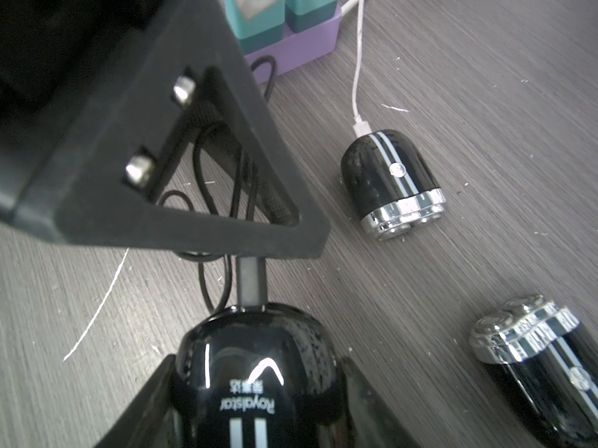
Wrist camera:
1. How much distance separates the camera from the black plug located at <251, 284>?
8.1 cm
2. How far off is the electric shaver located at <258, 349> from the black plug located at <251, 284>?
1.9 cm
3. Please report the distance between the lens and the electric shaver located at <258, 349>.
6.9 cm
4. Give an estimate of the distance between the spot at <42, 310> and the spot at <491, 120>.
37.8 cm
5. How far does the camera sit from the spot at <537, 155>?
22.7 cm
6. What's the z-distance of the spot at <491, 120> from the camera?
23.5 cm
